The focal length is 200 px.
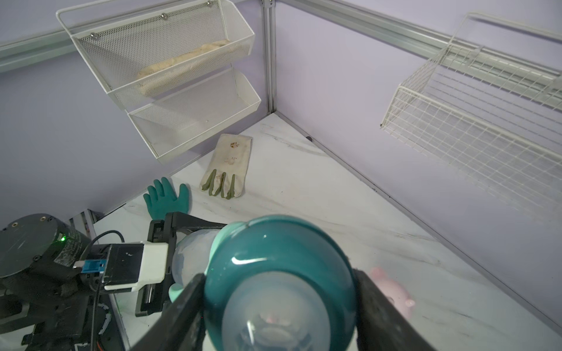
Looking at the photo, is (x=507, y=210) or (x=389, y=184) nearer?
(x=507, y=210)

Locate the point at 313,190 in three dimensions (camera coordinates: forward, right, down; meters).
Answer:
(0.630, 0.117, 0.057)

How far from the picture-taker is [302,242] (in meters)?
0.078

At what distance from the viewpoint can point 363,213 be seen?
0.584 m

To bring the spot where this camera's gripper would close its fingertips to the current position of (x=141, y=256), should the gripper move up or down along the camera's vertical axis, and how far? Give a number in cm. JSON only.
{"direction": "down", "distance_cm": 2.2}

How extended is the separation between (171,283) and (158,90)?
35.3 centimetres

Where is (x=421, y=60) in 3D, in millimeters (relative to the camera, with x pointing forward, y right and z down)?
(388, 284, -203)

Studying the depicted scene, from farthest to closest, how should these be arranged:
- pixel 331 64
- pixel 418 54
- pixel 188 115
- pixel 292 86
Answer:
pixel 292 86, pixel 188 115, pixel 331 64, pixel 418 54

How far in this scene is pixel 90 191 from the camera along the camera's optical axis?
0.557m

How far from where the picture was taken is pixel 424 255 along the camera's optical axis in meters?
0.517

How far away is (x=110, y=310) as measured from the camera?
0.457 m

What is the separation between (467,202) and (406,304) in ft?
1.047

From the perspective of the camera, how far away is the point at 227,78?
624 mm

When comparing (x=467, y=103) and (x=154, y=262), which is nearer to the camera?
(x=154, y=262)

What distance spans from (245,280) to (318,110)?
26.36 inches

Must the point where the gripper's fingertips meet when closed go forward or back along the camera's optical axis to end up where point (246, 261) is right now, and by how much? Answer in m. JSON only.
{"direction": "back", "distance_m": 0.020}

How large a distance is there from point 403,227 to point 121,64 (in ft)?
2.627

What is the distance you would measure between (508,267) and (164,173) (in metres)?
0.986

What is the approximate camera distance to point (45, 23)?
1.150 ft

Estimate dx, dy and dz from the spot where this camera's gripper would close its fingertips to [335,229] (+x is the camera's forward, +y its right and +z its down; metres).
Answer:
(0.464, 0.164, 0.103)

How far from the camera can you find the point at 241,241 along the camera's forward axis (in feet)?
0.259

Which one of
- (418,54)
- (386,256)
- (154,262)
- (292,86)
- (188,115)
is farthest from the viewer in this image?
(292,86)

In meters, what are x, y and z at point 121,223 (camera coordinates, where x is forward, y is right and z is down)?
(0.580, -0.459, 0.144)

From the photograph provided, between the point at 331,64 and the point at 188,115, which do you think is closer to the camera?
the point at 331,64

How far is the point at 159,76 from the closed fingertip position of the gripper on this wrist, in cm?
43.0

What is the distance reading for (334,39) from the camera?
0.504m

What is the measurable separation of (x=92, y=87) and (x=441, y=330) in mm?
917
